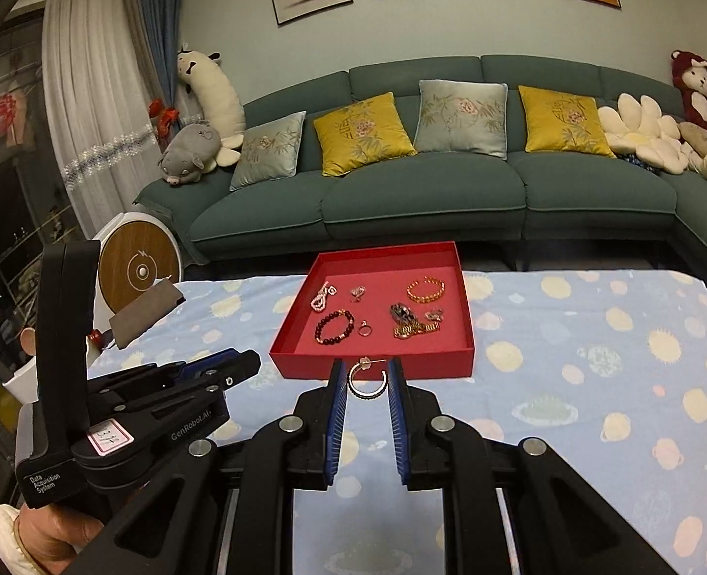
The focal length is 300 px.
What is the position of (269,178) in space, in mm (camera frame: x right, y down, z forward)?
(-420, -540, 1400)

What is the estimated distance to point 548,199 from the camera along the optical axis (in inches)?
31.17

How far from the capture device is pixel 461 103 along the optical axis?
1.074 metres

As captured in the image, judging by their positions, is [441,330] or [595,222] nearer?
[441,330]

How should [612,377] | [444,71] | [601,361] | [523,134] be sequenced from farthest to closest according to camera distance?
1. [444,71]
2. [523,134]
3. [601,361]
4. [612,377]

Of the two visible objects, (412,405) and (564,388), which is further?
(564,388)

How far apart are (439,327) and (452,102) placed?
1152 millimetres

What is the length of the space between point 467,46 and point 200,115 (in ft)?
5.842

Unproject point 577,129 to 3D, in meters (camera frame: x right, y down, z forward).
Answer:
(0.939, -0.673, 0.884)

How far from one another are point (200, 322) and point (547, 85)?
1.727 m

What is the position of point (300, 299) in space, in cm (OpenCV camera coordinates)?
(-8.0, 1.8, 45.5)

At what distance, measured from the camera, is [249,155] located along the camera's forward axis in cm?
142.0

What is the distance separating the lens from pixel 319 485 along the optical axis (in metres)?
0.066

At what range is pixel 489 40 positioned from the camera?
1.074m

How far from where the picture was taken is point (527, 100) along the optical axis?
102.4 centimetres

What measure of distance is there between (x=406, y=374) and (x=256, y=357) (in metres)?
0.187

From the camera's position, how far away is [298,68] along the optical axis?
1447mm

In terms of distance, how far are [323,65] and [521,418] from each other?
1.864 metres

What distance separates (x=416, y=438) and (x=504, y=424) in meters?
0.247

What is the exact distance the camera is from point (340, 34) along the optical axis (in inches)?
49.95

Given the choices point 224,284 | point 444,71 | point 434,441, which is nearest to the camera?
point 434,441

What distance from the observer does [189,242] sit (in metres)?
1.319
